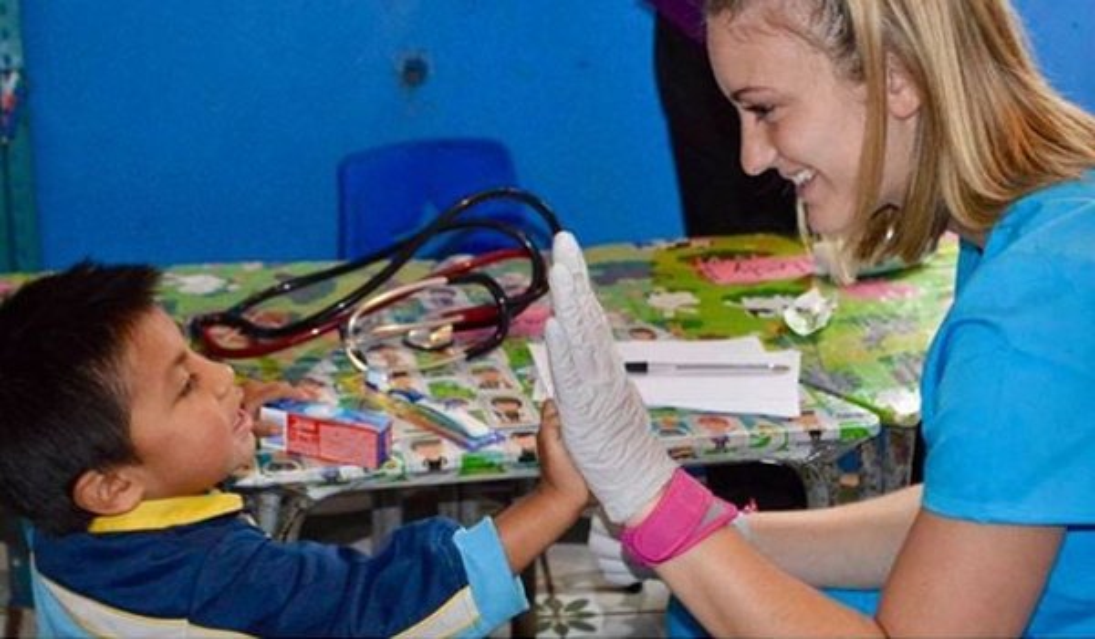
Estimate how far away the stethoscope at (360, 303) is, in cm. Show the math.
Edges: (210, 357), (549, 207)
True size parallel to the image plane ≈ 32.7 cm
Size in the image = √((549 − 210)² + (357 − 207)²) = 371 px
Focal length ≈ 2470 px
Distance = focal length × true size / size in the image = 2470 × 32.7 / 371 = 217.7 cm
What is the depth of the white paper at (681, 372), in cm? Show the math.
Edges: (532, 360), (799, 379)
True size parallel to the image plane ≈ 22.3 cm
Size in the image = √((799 − 532)² + (379 − 360)²) = 268 px
Distance = focal length × true size / size in the image = 2470 × 22.3 / 268 = 205.5 cm
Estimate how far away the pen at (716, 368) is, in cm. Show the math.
Edges: (625, 368), (790, 368)
True size parallel to the image plane ≈ 13.9 cm
Size in the image = 790 − 625 = 165 px
Distance = focal length × true size / size in the image = 2470 × 13.9 / 165 = 208.1 cm
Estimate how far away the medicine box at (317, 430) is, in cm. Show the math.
Edges: (259, 419), (390, 444)
True size parallel to the image plane ≈ 10.4 cm
Size in the image = √((390 − 259)² + (444 − 419)²) = 133 px
Distance = focal length × true size / size in the image = 2470 × 10.4 / 133 = 193.1 cm
